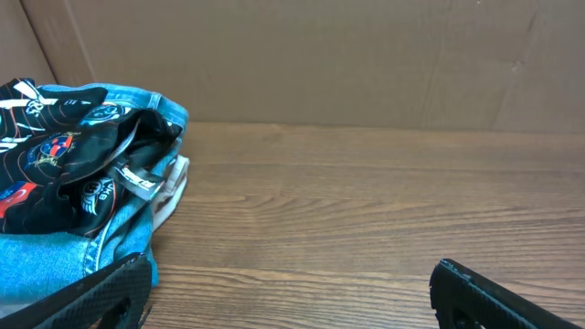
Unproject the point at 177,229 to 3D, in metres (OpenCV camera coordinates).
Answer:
(-0.135, 0.075, 0.345)

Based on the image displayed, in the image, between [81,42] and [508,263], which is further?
[81,42]

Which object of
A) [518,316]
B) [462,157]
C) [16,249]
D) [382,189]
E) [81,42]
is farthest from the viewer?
[81,42]

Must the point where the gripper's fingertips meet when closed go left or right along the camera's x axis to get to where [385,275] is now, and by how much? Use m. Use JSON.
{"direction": "right", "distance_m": 0.092}

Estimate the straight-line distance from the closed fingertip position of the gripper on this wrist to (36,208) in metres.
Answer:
0.23

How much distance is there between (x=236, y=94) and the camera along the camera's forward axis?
0.59 meters

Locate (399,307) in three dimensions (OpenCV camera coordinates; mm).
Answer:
(95, 127, 263)

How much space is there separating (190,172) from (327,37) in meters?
0.33

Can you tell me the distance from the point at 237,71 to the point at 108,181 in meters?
0.36

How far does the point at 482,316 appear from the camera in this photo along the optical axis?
71mm

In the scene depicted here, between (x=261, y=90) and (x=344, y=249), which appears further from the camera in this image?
(x=261, y=90)

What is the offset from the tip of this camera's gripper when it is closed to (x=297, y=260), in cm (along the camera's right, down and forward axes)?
(0.5, 6.6, 21.3)

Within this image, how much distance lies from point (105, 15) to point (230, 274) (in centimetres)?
52.3

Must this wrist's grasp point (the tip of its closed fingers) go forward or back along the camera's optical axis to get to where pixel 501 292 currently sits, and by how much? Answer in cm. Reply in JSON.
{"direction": "back", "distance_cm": 2.6}

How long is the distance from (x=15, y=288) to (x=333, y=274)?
0.25 metres

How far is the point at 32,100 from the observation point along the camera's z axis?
1.098 feet

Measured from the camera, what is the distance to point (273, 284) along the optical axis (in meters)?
0.28

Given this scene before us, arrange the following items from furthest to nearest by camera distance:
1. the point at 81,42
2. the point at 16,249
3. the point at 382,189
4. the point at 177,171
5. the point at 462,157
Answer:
the point at 81,42
the point at 462,157
the point at 382,189
the point at 177,171
the point at 16,249

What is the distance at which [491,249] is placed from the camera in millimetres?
323

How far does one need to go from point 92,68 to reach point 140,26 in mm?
142

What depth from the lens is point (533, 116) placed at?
0.58 metres

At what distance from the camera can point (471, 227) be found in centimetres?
35.5

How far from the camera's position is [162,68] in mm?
572

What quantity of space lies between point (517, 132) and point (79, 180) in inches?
28.79

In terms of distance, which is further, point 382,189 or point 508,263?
point 382,189

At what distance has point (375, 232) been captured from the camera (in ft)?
1.13

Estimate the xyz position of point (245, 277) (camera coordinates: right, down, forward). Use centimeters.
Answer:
(-4.7, 11.0, 28.9)
